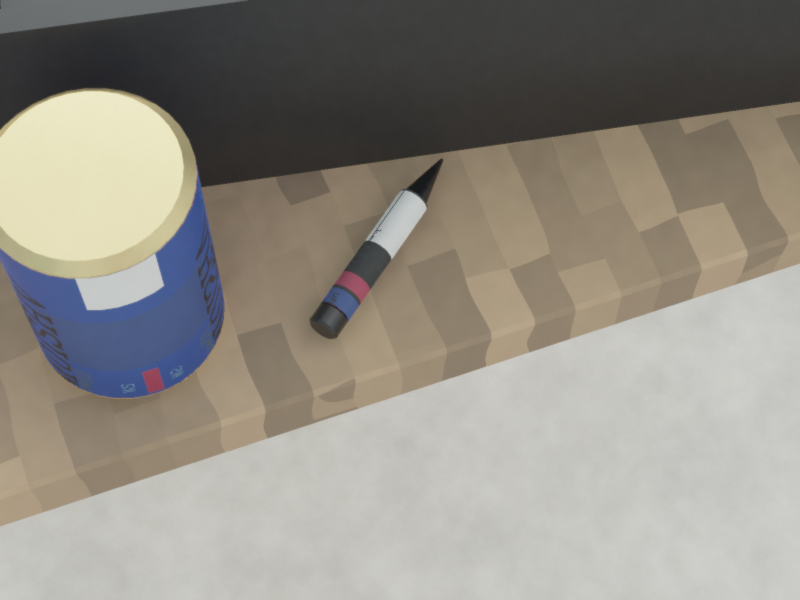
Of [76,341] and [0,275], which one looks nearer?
[76,341]

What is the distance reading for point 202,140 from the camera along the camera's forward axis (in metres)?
0.640

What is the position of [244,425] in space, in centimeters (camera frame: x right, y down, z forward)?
(-6.0, 4.9, 63.3)

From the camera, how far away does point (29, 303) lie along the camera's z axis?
57.1 cm

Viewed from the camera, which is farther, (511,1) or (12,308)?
(12,308)

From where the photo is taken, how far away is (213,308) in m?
0.615

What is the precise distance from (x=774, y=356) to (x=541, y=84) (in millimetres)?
1085

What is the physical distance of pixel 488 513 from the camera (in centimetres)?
159.4

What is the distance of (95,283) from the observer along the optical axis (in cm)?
53.8

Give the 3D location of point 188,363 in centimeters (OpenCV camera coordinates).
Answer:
(-8.0, 2.4, 62.0)

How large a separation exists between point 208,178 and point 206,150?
21mm

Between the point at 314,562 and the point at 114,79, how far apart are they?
40.65 inches

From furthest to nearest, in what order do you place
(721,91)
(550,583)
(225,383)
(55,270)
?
(550,583), (721,91), (225,383), (55,270)

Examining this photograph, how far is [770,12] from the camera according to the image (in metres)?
0.628

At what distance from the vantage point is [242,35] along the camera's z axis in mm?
584

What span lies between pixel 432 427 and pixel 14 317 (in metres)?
1.014

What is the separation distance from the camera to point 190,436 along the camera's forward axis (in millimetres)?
625
